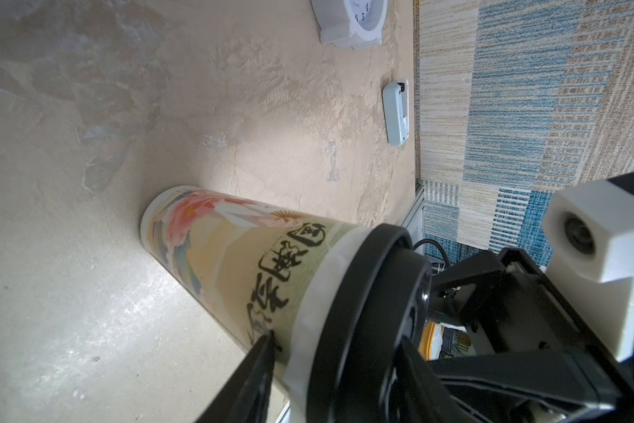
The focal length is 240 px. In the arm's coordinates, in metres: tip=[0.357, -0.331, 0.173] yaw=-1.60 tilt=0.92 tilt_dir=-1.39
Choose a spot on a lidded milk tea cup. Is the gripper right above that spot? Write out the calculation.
Lidded milk tea cup: at (232, 264)
Where the gripper would land: (175, 242)
Offset right in the picture ≈ -0.011 m, after correcting for the viewing angle (in raw pixels, the point is right of the landing spot)
Offset up in the picture ≈ 0.023 m, after correcting for the viewing angle (in raw pixels, the point is below the landing spot)
Picture right, in the arm's axes = (cos(yaw), sin(yaw)) = (cos(-1.60), sin(-1.60)) = (-0.029, -1.000)
Picture up, in the arm's axes = (-sin(yaw), cos(yaw)) = (1.000, -0.029)
Move = offset right · picture right + offset up · picture up = -0.011 · (-0.029, -1.000) + 0.023 · (1.000, -0.029) = (0.023, 0.010) m
Target = tip + move = (0.357, -0.331) + (0.023, 0.010) = (0.380, -0.321) m
Distance to move = √(0.023² + 0.010²) = 0.025 m
Lined up (within 0.02 m)? 0.025 ≥ 0.02, so no
